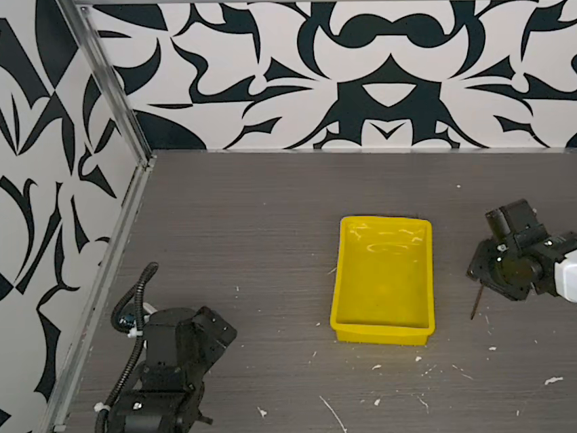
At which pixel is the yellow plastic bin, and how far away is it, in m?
(382, 294), 0.992 m
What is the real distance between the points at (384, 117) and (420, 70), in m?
0.151
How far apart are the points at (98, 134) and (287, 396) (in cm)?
68.9
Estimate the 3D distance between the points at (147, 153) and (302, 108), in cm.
41.1
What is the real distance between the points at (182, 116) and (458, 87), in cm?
64.1
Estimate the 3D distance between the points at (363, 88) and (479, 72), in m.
0.257
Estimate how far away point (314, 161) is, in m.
1.262
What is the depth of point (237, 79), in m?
1.131
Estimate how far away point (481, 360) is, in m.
0.911
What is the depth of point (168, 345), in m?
0.614
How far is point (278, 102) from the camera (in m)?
1.178
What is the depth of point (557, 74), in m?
1.122
